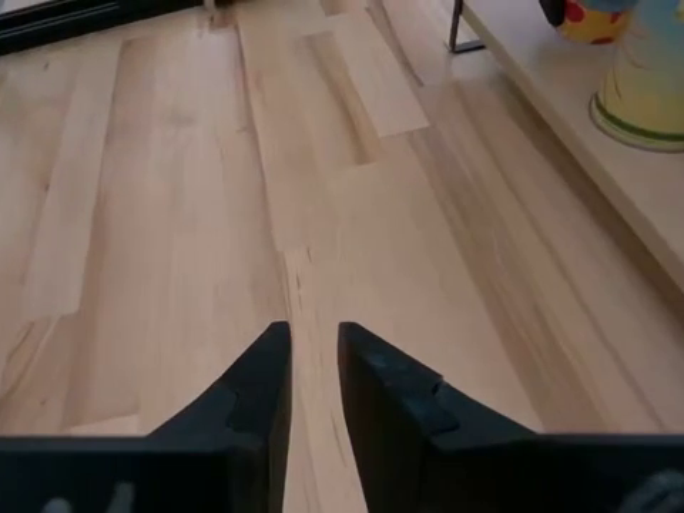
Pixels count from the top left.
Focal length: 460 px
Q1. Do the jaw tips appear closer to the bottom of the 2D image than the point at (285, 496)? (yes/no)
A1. No.

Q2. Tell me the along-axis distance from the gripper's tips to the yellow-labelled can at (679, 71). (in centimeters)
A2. Roughly 14 centimeters.

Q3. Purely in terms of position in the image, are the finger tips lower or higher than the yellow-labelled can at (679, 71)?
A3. Lower.

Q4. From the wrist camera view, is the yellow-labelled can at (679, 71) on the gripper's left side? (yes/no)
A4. No.

